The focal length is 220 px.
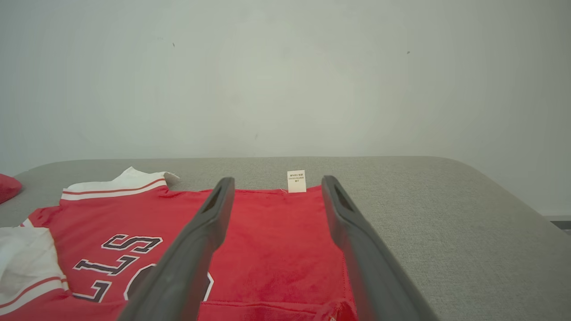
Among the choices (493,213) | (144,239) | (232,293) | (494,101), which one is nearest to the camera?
(232,293)

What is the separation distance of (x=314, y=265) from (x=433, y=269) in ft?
0.395

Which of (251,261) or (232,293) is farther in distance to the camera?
(251,261)

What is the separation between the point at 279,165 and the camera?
0.434 m

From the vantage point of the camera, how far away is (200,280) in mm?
71

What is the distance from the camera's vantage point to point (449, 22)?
18.58 inches

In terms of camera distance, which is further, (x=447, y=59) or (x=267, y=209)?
(x=447, y=59)

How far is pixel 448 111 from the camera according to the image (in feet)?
1.814

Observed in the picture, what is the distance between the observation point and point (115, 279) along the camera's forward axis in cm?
21.5

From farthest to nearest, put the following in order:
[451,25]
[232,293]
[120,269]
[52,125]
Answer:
1. [52,125]
2. [451,25]
3. [120,269]
4. [232,293]

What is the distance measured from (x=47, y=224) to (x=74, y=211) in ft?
0.117

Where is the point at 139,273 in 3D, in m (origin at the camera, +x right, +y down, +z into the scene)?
(-0.153, 0.100, 0.219)

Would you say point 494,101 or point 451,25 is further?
point 494,101

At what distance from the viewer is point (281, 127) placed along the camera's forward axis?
612mm

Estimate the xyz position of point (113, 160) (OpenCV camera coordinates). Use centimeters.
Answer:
(-41.0, -3.8, 50.1)

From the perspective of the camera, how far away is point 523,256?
0.224 m

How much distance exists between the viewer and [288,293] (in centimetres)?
19.6

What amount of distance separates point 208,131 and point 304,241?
50.5 cm

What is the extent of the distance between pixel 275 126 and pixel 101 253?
1.551 ft

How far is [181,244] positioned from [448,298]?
0.235m

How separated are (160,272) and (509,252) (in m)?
0.336

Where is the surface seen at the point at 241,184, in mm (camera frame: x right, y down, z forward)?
(-76, 12, 362)

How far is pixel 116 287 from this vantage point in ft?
0.683
